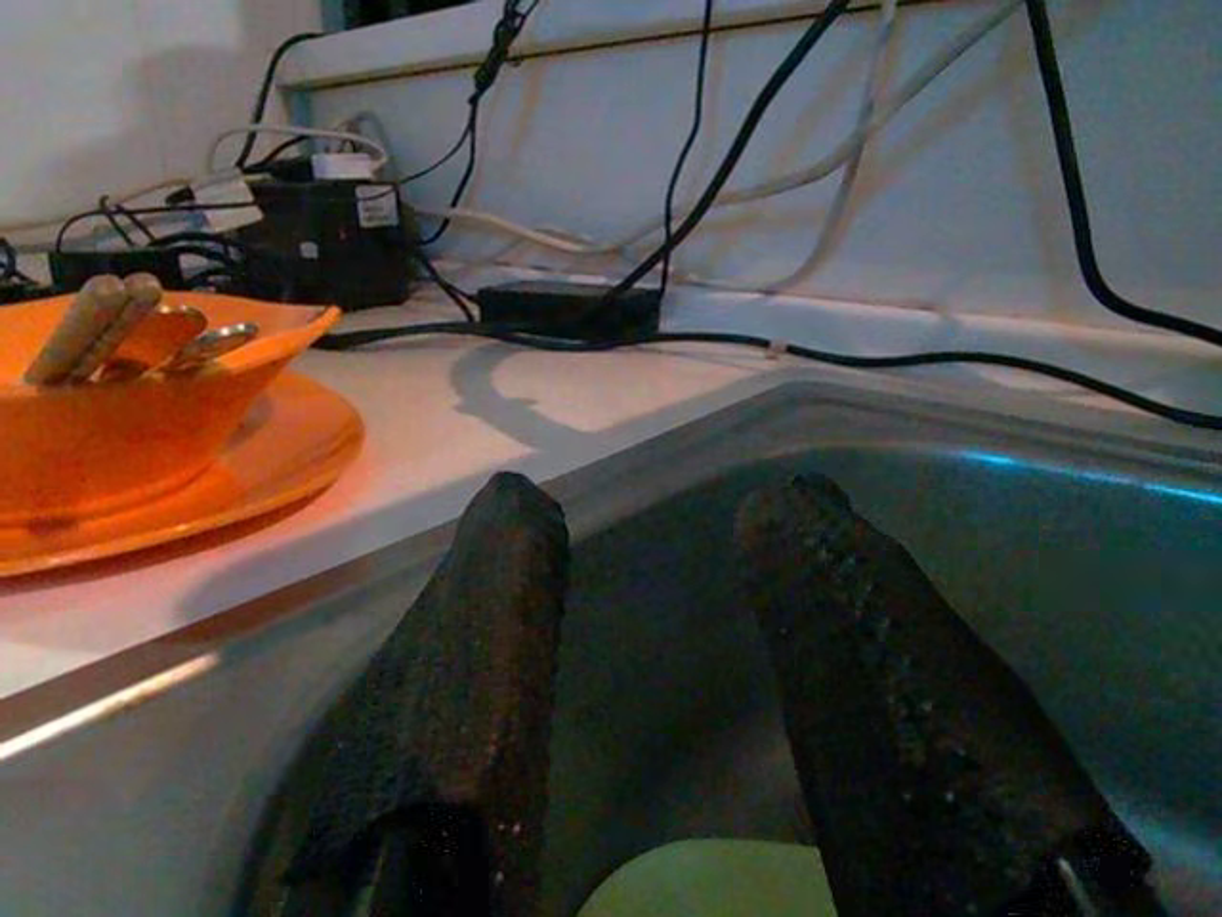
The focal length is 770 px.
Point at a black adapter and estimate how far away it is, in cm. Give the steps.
Location: (541, 306)
Edges: (565, 339), (569, 284)
Size in pixels = √((569 - 565)² + (339 - 284)²) = 55 px
Actual size ≈ 3.9 cm
Depth = focal length · actual size / size in pixels = 770 · 3.9 / 55 = 54.6 cm
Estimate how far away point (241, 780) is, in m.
0.156
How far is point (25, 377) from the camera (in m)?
0.202
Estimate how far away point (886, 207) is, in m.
0.416
